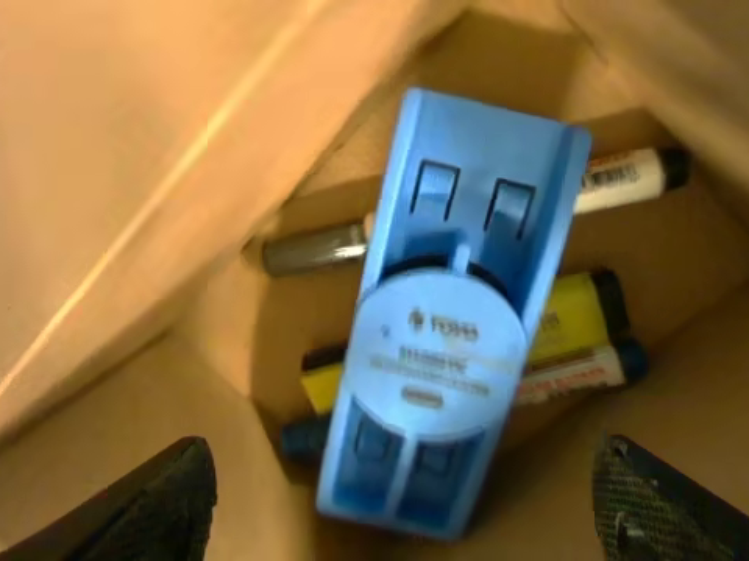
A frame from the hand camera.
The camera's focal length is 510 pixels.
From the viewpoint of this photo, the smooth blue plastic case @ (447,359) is 0.148 m away.
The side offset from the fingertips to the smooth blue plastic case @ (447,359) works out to 0.012 m right.
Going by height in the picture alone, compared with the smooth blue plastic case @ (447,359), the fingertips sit lower.
